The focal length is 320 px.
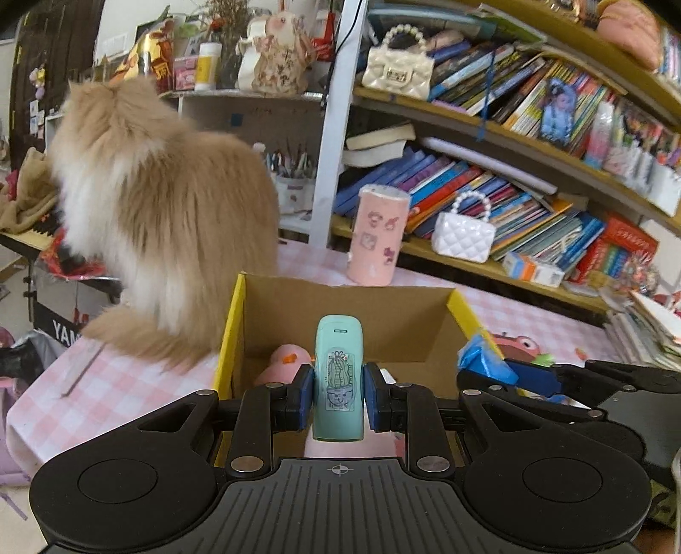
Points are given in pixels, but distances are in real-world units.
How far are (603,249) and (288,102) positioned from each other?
0.984m

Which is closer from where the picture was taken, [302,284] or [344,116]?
[302,284]

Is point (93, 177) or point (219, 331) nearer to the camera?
point (93, 177)

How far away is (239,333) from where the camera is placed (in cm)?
29.1

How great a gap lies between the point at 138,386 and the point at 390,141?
601 millimetres

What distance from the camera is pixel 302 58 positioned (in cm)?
51.5

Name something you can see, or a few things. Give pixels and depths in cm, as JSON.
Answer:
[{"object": "pink checked tablecloth", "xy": [128, 384], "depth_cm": 29.7}, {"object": "white quilted purse", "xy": [464, 235], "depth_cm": 61.2}, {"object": "plush toy", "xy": [283, 360], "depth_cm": 30.8}, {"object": "mint-green case", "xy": [339, 375], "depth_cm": 14.5}, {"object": "fluffy tan cat", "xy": [158, 205], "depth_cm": 29.2}, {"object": "open cardboard box", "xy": [375, 315], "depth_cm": 35.7}]

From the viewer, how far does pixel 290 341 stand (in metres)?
0.358

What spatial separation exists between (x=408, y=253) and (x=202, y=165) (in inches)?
19.61

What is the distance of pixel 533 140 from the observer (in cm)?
47.5

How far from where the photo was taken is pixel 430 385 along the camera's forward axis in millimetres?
385

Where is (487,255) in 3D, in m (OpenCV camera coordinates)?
(0.315, -0.084, 0.632)

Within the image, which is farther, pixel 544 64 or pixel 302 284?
pixel 544 64

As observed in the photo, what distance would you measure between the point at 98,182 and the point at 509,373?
0.410 metres

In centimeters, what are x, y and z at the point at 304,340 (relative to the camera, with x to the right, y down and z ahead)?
(-4.3, 5.3, 36.1)

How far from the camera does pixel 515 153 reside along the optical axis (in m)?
0.593

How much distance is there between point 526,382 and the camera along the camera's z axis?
184 mm

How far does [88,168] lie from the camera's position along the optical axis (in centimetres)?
23.5
